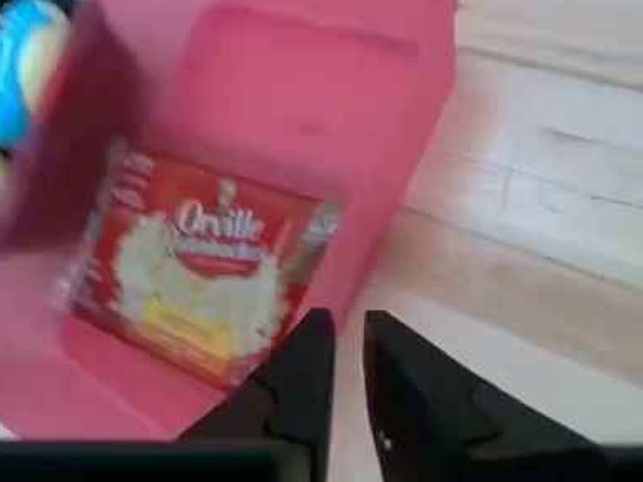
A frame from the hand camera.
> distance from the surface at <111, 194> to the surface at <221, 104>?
roughly 79 mm
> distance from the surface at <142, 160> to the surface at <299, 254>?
roughly 112 mm
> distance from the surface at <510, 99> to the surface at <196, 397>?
roughly 208 mm
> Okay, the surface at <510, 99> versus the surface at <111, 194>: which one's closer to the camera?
the surface at <510, 99>
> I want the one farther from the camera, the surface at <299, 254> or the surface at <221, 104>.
the surface at <221, 104>
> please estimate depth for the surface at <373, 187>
roughly 259 mm
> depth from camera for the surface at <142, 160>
roughly 295 mm
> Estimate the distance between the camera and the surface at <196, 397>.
roughly 274 mm
